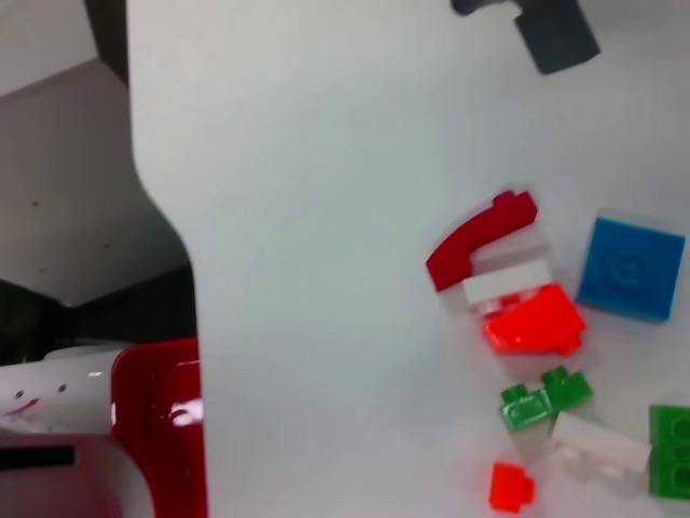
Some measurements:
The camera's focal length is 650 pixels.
Input: What's the additional depth of the spot at pixel (141, 318) compared with the spot at pixel (454, 476) (millimetres)? A rough figure will do.
Output: About 823 millimeters further away.
Input: What's the additional depth of the spot at pixel (196, 59) compared with the blue block @ (632, 268) (millimetres)? A rough figure will do.
Output: About 63 millimeters further away.
Input: I'd like to know the distance between the orange-red block @ (535, 319) and the blue block @ (632, 268). Use millimetres. A rough figure will do.
Output: It comes to 41 millimeters.
Input: Estimate the distance from the camera to the orange-red block @ (535, 319). Use millimetres. A rough figure will do.
Output: About 237 millimeters.
Input: How much distance separates the camera from the spot at pixel (225, 376) (millimetres)? A rough figure will do.
Output: The camera is 264 millimeters from the spot at pixel (225, 376).
Input: The spot at pixel (525, 195) — depth (millimetres)? A rough figure will do.
Output: About 249 millimeters.
Input: What's the distance from my viewpoint to the spot at pixel (347, 398) (millimetres)? A rough figure will do.
Output: Roughly 254 millimeters from the viewpoint.
Input: How far off is the spot at pixel (244, 427) from whoever took this picture (millimetres)? A rough figure will do.
Output: Close to 257 millimeters.
